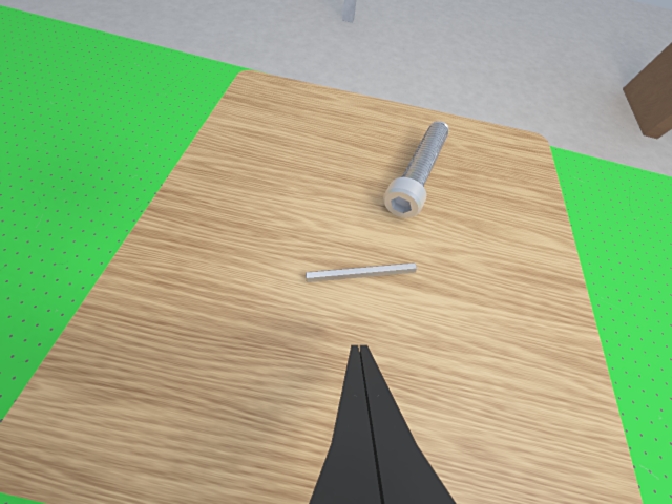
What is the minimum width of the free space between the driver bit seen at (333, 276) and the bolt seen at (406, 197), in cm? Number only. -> 3.8
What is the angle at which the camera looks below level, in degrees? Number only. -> 63
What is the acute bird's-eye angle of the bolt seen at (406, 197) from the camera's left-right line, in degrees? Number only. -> 63
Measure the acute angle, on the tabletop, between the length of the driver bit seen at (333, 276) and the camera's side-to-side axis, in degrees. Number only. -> 8
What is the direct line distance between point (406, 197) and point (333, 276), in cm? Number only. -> 8.0
